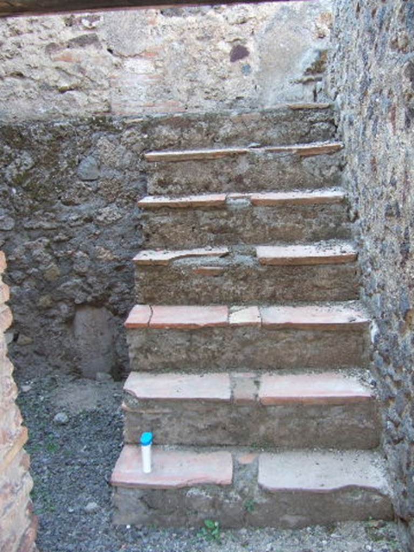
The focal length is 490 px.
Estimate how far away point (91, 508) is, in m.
1.923
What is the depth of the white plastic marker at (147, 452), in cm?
180.7
